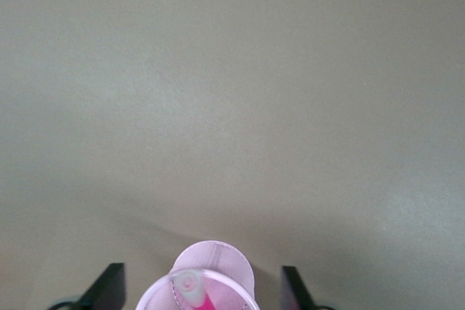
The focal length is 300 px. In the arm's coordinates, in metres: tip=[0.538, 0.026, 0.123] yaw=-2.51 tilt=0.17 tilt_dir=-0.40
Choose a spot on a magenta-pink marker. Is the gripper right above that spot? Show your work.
Magenta-pink marker: at (187, 281)
Spot straight below the gripper: (212, 266)
Gap right in the image ~ -0.012 m
Gap up in the image ~ -0.003 m
Image right, in the arm's axes = (cos(yaw), sin(yaw)) = (cos(-2.51), sin(-2.51)) = (-0.807, -0.590)
Image up, in the arm's axes = (-sin(yaw), cos(yaw)) = (0.590, -0.807)
Move = gap right * image right + gap up * image up = -0.012 * (-0.807, -0.590) + (-0.003) * (0.590, -0.807) = (0.008, 0.010) m
Goal = tip + move = (0.538, 0.026) + (0.008, 0.010) = (0.546, 0.036) m
Distance to move = sqrt(0.008**2 + 0.010**2) = 0.013 m
Lined up (within 0.02 m)? 0.013 < 0.02, so yes
